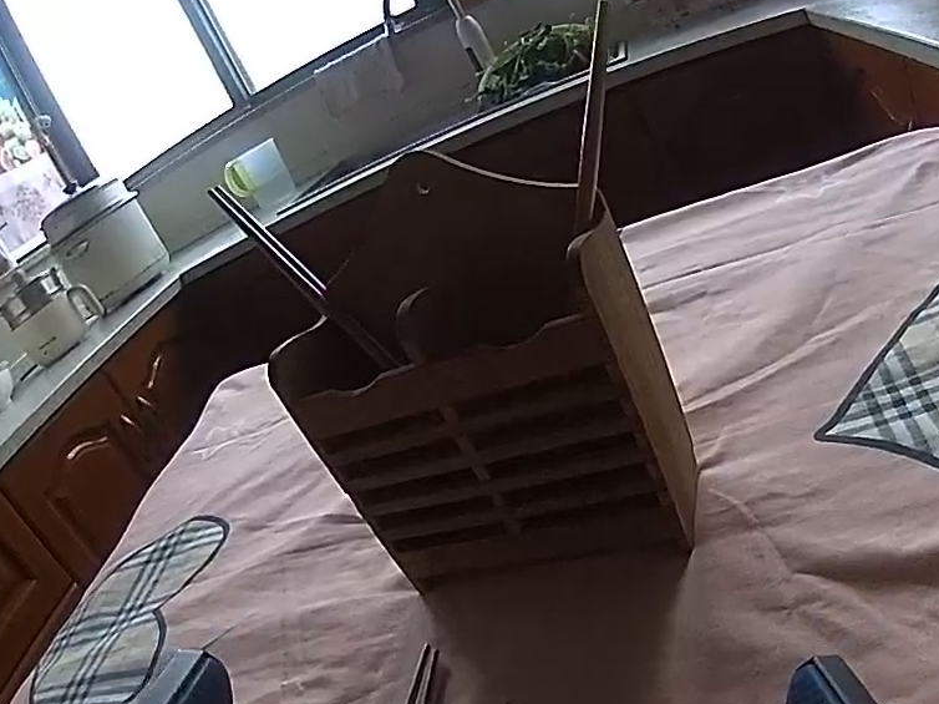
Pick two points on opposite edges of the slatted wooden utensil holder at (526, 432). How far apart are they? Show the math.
Physical size ≈ 18.8 cm
Opposite edges: (395, 164), (534, 560)
Size in the image = √((534 − 395)² + (560 − 164)²) = 420 px
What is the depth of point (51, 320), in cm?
151.1
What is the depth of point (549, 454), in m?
0.310
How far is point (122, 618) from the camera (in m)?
0.491
